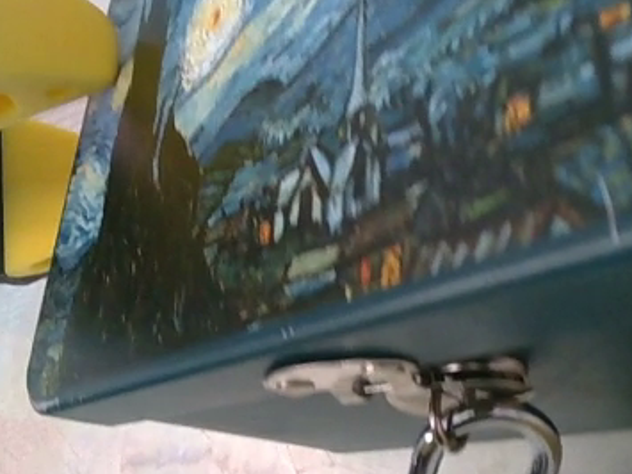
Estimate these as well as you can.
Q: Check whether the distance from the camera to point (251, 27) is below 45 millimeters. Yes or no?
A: no
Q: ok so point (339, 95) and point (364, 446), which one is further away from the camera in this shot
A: point (364, 446)
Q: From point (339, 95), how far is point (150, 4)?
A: 86 millimeters
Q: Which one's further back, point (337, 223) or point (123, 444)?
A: point (123, 444)
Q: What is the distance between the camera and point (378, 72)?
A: 75 millimeters
